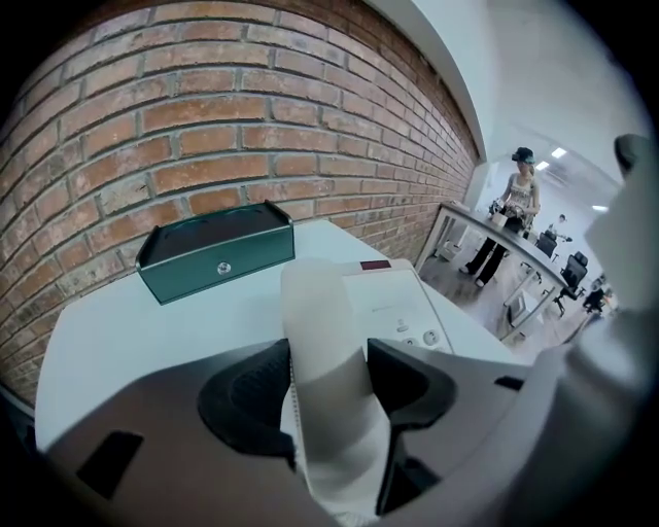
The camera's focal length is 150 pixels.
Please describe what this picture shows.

A gripper's dark-padded jaws are around a white object above a white surface beside a brick wall, with an office-like room and people in the background.

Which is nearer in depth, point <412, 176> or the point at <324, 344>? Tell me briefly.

The point at <324, 344>, I think.

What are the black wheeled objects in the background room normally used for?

Sitting on

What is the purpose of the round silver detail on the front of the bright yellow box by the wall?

The box by the wall is dark green rather than yellow, and its round silver detail appears to be a lock.

